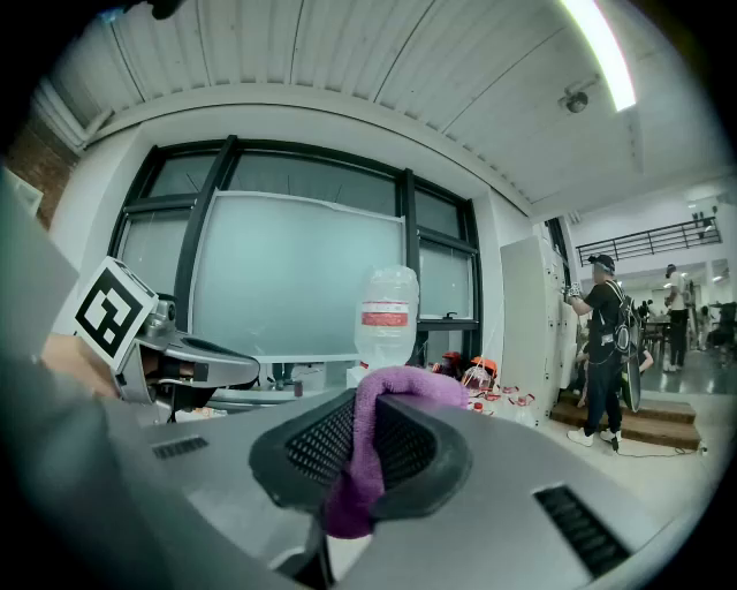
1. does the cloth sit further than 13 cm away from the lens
Nope
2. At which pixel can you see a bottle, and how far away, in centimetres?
x=385, y=317, 67.3 cm
